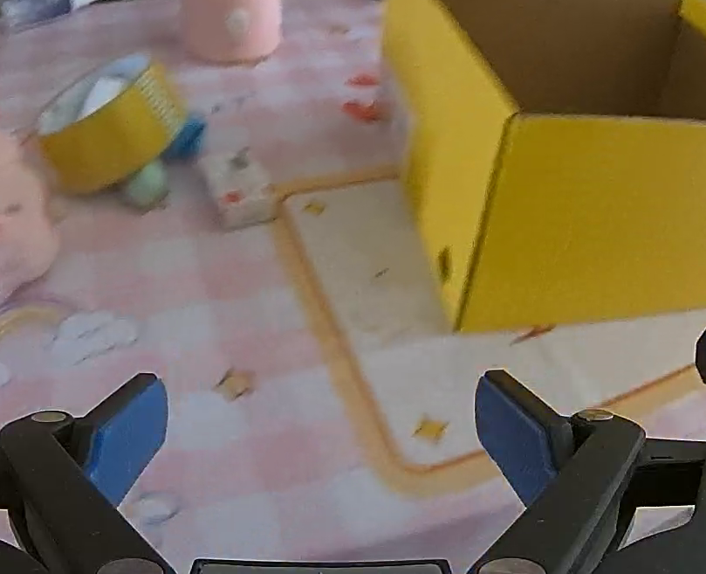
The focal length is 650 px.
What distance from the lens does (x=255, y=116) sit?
44.1 centimetres

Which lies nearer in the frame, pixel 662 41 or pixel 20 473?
pixel 20 473

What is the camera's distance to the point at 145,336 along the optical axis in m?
0.29

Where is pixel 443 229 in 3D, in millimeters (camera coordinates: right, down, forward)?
(44, -27, 312)

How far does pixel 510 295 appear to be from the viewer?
0.29m

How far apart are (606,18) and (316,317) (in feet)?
1.01

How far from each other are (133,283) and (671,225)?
0.855 feet

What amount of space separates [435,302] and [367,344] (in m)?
0.04

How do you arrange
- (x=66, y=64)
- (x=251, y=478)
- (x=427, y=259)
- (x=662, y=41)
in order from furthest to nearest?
(x=66, y=64) > (x=662, y=41) > (x=427, y=259) > (x=251, y=478)

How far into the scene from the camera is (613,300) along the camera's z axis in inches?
12.13

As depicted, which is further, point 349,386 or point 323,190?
point 323,190

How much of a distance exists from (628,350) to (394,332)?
0.389 feet

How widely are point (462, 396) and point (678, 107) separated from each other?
0.32 meters

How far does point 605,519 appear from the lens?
0.08 metres

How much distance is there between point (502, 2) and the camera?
403mm

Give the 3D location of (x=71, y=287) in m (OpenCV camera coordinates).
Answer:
(-0.141, 0.002, 0.308)

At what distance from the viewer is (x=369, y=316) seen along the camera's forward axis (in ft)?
1.03

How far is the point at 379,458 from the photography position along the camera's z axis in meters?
0.26

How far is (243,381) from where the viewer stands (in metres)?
0.28

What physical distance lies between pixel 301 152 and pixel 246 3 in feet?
0.50

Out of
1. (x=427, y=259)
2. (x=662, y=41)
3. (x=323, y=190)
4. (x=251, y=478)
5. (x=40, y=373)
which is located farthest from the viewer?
(x=662, y=41)

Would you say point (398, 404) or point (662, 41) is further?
point (662, 41)

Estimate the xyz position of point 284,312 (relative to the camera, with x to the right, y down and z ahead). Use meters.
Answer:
(-0.033, 0.012, 0.310)
